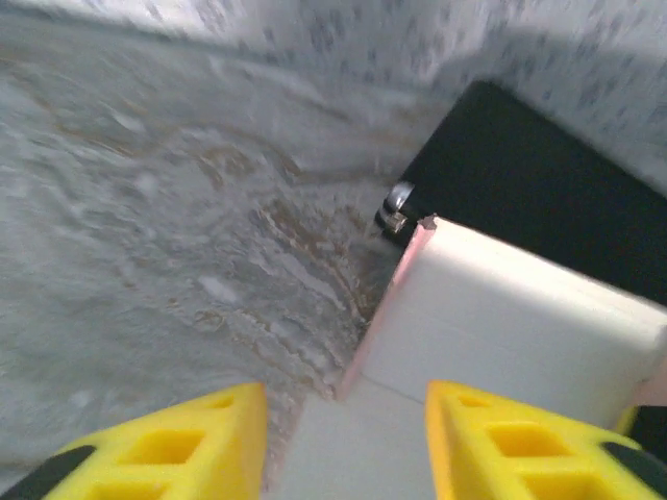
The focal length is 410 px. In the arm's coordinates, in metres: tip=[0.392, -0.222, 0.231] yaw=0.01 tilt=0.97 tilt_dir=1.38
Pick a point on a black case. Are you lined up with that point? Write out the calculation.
Black case: at (498, 171)
Going straight down, the gripper lands at: (258, 447)
Offset right in the image ≈ 0.181 m
Offset up in the image ≈ 0.216 m
Image right, in the arm's axes = (cos(yaw), sin(yaw)) = (cos(0.01), sin(0.01)) = (1.000, 0.010)
Image up, in the arm's axes = (-sin(yaw), cos(yaw)) = (-0.010, 1.000)
Move = offset right × image right + offset up × image up = 0.181 × (1.000, 0.010) + 0.216 × (-0.010, 1.000) = (0.179, 0.218) m
Target = tip + move = (0.392, -0.222) + (0.179, 0.218) = (0.571, -0.004) m
Distance to move = √(0.179² + 0.218²) = 0.282 m
Lined up (within 0.02 m)? 0.282 ≥ 0.02, so no
